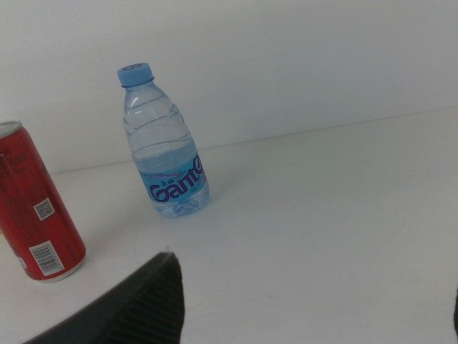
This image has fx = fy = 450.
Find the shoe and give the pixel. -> no shoe in this image
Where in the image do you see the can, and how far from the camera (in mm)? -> column 26, row 211, 409 mm
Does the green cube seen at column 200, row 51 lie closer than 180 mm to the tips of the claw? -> no green cube in this image
